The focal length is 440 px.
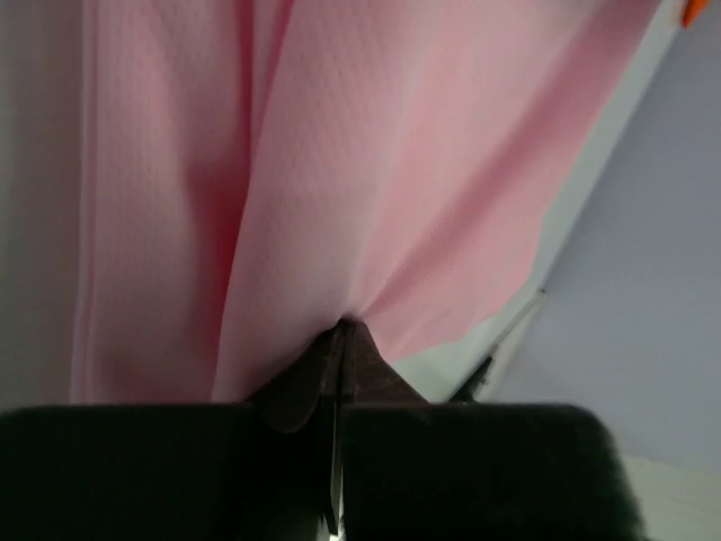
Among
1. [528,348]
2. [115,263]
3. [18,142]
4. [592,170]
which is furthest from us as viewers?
[528,348]

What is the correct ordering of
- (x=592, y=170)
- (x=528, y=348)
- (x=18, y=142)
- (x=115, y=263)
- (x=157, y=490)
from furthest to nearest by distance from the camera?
(x=528, y=348) → (x=592, y=170) → (x=115, y=263) → (x=18, y=142) → (x=157, y=490)

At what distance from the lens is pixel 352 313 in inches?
5.56

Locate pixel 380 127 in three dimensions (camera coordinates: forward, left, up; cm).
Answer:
(9.7, -0.4, 3.3)

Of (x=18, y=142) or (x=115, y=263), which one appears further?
(x=115, y=263)

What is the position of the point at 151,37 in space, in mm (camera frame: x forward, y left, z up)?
(70, 34, 38)

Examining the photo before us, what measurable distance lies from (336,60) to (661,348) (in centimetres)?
71.1

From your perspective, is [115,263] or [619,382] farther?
[619,382]

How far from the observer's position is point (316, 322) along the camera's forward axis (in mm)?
118

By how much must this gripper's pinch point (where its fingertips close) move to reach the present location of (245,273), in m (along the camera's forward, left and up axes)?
(-0.047, 0.022, 0.017)

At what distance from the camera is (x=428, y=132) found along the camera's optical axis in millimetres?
136

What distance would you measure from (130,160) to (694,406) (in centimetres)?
78.3

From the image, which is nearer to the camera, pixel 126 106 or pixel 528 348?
pixel 126 106

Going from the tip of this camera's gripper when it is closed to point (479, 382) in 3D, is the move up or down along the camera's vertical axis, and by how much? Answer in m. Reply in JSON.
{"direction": "down", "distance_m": 0.114}

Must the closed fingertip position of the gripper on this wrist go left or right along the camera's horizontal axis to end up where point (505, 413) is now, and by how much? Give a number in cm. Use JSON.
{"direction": "right", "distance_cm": 1.7}

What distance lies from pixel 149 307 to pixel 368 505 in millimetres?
78

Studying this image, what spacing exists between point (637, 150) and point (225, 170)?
0.610 m

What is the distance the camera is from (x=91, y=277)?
0.267 feet

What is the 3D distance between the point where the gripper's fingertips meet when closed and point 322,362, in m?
0.048

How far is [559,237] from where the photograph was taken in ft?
1.791

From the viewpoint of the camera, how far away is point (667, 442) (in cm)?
67.3

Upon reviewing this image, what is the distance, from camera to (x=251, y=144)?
93 millimetres

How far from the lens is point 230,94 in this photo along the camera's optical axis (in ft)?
0.281

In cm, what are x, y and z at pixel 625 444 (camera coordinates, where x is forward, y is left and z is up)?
(71.7, -43.1, -27.6)

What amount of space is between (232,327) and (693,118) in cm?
61.0

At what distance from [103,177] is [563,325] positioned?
29.16 inches

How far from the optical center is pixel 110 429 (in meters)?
0.033
